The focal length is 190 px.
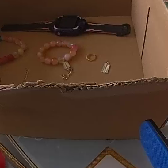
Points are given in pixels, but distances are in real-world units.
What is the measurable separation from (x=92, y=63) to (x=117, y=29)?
0.07 metres

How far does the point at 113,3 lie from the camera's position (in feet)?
0.85

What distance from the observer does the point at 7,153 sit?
0.18 m

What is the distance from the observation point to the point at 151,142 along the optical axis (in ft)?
0.33

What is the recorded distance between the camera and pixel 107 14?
0.28 meters

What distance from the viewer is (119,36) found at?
0.25m

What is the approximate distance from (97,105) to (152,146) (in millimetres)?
40

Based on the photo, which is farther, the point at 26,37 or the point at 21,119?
the point at 26,37

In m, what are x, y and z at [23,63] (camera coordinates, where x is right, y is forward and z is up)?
(-0.082, 0.245, 0.028)

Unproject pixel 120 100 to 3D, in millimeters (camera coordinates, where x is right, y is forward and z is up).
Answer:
(20, 102, -9)

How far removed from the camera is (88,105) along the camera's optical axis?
4.28 inches

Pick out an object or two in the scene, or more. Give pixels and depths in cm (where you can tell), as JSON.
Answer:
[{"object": "little silver charm", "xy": [106, 67], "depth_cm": 22.4}, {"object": "small gold ring", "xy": [91, 56]}, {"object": "black wristwatch", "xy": [67, 26], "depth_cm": 25.8}, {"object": "smaller pink bead bracelet", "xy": [57, 52]}, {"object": "multicolored bead bracelet", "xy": [0, 54]}]

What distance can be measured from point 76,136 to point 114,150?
39 mm

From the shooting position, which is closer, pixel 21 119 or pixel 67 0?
pixel 21 119

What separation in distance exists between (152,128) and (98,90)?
0.04 metres

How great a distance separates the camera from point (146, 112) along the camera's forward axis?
0.385ft

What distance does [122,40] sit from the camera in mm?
247

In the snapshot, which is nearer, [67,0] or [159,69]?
[159,69]
